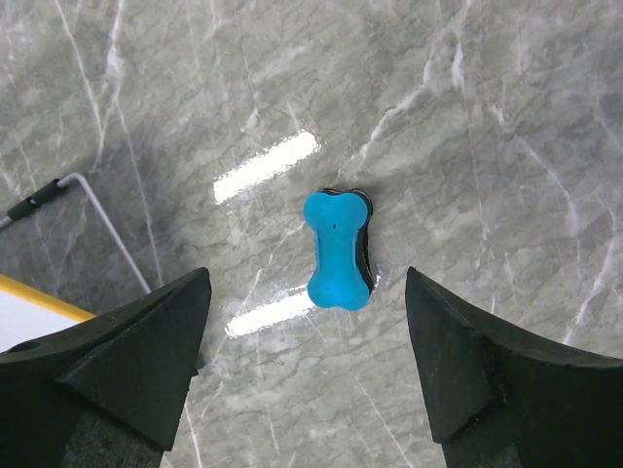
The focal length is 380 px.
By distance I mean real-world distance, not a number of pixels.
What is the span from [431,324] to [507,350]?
0.039m

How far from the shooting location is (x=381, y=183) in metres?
0.230

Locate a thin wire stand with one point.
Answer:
[112, 230]

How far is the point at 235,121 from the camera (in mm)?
242

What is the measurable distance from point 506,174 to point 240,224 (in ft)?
0.550

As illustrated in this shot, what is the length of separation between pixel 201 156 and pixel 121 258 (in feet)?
0.363

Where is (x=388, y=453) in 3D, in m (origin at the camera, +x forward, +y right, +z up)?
(0.282, 0.052, -0.165)

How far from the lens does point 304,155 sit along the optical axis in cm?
23.7

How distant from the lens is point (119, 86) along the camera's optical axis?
0.256m

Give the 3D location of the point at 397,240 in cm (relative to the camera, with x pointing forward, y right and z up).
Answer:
(23.7, 4.8, -0.5)

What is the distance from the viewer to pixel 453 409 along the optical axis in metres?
0.094

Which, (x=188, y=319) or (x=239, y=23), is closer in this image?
(x=188, y=319)

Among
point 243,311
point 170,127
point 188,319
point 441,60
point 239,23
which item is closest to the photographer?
point 188,319

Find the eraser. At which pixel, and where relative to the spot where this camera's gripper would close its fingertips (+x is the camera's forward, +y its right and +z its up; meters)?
(338, 251), offset (0.076, 0.016, 0.007)

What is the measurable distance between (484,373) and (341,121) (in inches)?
7.02

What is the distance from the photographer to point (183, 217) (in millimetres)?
270

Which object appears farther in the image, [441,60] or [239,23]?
[239,23]

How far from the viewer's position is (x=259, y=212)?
25.5 centimetres

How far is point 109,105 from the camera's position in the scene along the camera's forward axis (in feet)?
0.858
